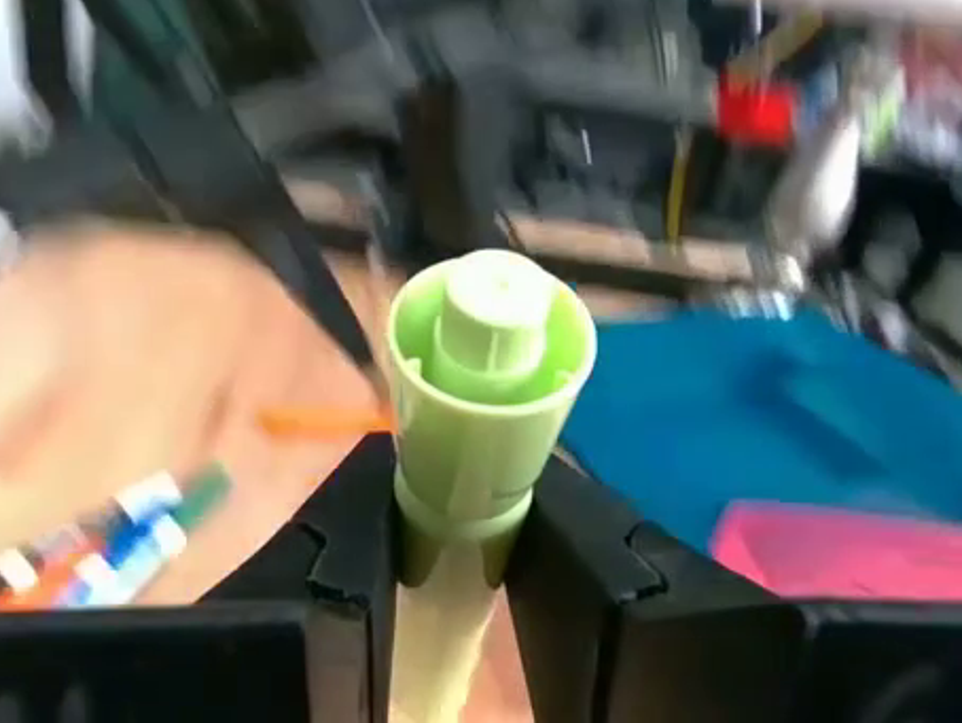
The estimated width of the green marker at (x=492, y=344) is 17 millimeters.
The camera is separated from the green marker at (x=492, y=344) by 63 millimeters.
